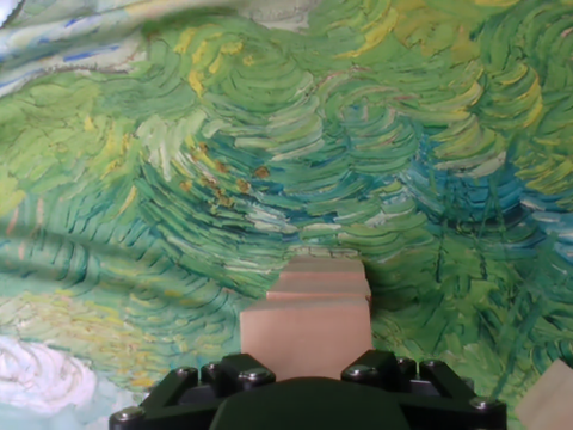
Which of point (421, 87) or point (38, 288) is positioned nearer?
point (421, 87)

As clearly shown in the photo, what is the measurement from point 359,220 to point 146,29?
0.250 m

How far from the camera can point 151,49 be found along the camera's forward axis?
19.05 inches

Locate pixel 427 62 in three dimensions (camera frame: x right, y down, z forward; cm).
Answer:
(12.1, -13.1, 45.6)

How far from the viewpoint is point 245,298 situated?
478 millimetres

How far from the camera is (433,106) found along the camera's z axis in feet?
1.497

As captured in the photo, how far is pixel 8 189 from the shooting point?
502 millimetres

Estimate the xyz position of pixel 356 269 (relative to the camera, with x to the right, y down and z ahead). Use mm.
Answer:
(48, 38, 372)

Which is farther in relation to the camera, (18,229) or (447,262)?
(18,229)

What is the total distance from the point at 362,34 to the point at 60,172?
0.965ft

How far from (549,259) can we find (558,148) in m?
0.094

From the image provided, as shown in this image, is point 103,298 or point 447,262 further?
point 103,298

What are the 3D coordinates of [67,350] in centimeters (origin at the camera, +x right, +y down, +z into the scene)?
(-19.5, 12.1, 49.9)

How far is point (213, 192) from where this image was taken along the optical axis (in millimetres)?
480

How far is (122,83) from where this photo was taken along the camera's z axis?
1.602 feet

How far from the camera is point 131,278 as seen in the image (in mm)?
489

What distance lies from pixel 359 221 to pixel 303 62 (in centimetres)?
14.7

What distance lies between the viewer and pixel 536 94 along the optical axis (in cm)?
44.6

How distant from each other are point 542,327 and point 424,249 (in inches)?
4.69

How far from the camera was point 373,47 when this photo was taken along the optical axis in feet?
1.514

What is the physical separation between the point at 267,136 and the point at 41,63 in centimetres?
21.2
